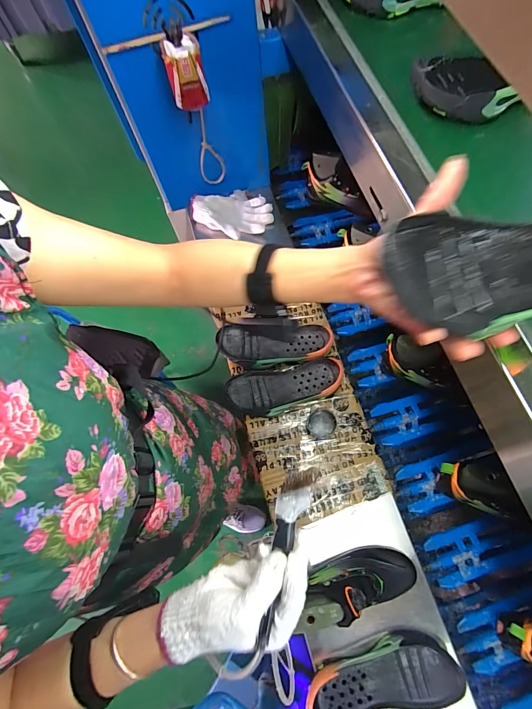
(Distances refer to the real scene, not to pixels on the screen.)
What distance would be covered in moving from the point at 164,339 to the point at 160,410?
3.601ft

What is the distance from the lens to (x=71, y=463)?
239 millimetres

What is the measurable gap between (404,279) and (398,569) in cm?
50.6

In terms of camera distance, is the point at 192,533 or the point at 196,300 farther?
the point at 192,533

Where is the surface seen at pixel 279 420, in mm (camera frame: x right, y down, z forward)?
(32, 145, 689)

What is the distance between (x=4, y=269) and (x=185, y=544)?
1.689 feet

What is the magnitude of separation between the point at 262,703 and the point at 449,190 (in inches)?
43.53

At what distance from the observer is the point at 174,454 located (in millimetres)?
447

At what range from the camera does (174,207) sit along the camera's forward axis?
38.45 inches

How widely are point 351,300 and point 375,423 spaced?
0.424 meters

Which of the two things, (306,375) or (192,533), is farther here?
(306,375)

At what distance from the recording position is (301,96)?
2.852 ft

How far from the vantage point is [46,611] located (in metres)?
0.220

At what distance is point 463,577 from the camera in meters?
0.560

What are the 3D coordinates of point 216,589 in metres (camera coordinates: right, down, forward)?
(-0.047, 0.233, 0.311)

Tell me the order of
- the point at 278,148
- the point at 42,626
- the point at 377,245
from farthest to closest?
the point at 278,148 → the point at 377,245 → the point at 42,626

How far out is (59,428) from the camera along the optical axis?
0.237 m

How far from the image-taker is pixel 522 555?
1.790ft

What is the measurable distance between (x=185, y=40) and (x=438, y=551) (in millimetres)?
1038

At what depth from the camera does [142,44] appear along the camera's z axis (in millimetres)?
689

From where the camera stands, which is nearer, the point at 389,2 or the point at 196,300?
the point at 196,300

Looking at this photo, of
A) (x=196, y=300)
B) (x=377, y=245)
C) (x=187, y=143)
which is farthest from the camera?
(x=187, y=143)

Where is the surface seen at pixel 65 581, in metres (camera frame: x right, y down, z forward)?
(-0.138, 0.160, 0.230)
